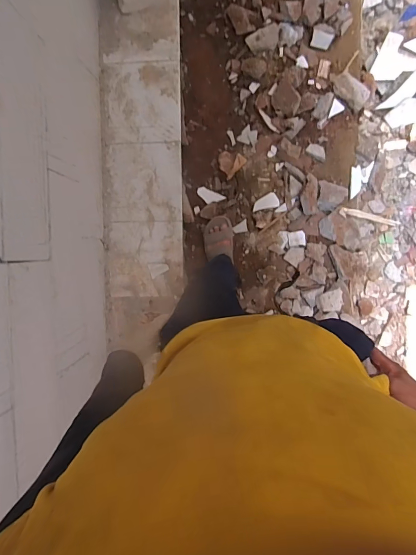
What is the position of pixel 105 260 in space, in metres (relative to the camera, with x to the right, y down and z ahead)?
(-0.394, -0.064, 1.351)

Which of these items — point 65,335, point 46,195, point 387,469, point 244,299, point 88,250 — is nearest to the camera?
point 387,469

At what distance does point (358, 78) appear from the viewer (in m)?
1.301

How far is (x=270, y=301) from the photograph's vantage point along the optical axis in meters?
1.384

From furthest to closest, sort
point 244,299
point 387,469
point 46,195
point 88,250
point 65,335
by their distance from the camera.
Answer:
point 244,299 > point 88,250 > point 65,335 > point 46,195 > point 387,469

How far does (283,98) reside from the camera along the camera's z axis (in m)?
1.271

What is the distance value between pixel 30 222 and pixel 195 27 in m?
1.026

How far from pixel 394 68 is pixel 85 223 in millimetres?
1235

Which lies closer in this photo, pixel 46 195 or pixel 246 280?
pixel 46 195

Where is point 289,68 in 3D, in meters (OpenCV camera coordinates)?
(0.298, -0.763, 1.294)

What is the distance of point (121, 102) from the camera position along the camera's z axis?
132.3cm

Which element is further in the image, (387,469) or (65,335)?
(65,335)

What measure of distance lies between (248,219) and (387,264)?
582 mm

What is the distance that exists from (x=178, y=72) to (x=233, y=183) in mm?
447

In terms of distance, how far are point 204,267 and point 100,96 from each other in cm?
74.8

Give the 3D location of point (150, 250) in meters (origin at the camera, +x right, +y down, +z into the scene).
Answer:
(-0.224, -0.106, 1.364)

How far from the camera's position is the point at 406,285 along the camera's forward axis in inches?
54.92

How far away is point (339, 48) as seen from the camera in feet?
4.264

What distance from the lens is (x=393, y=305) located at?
1406mm

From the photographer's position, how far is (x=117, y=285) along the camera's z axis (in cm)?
136.8

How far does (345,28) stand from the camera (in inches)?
50.29

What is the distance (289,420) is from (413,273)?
1377mm

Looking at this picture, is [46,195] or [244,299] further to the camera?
[244,299]
